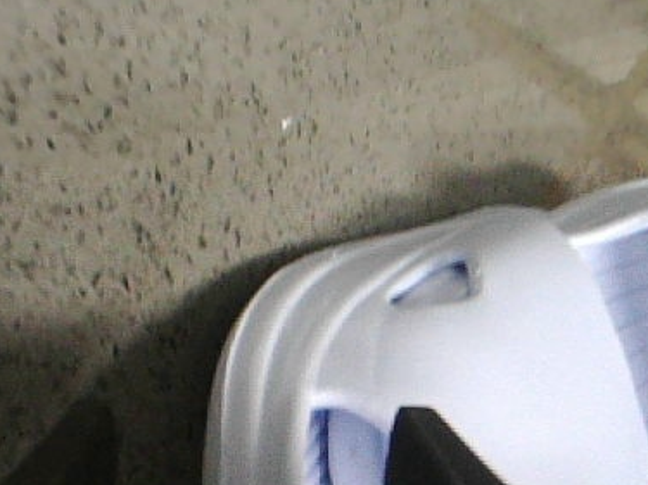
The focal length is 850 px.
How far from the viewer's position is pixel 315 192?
0.215 meters

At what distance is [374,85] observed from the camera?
245 millimetres

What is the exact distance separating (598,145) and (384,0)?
0.199 meters

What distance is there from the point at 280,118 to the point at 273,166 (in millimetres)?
13

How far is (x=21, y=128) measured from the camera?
0.143 meters

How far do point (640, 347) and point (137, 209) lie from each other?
18.7cm

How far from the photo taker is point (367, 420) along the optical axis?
0.525 ft

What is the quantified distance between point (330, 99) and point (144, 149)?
7.3 cm

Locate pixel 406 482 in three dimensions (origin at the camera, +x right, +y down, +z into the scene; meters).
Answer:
(0.010, 0.030, 0.108)

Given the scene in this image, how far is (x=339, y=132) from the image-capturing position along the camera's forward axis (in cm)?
22.7

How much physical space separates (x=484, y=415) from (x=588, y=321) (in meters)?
0.042

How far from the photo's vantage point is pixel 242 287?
0.614ft

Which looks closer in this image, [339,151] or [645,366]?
[339,151]

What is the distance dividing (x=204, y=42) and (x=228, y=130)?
0.065 ft

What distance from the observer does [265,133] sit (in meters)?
0.200

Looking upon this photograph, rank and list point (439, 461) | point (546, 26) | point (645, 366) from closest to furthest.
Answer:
point (439, 461), point (645, 366), point (546, 26)

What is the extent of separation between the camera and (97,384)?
151 mm

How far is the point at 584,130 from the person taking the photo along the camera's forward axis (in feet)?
1.321

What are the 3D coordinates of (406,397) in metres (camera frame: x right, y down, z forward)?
(0.016, 0.029, 0.163)

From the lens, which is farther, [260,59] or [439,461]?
[260,59]

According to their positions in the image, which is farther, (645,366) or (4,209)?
(645,366)

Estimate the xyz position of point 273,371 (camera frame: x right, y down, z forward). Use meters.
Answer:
(-0.009, 0.023, 0.153)

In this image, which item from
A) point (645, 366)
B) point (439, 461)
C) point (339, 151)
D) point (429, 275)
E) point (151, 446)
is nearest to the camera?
point (439, 461)
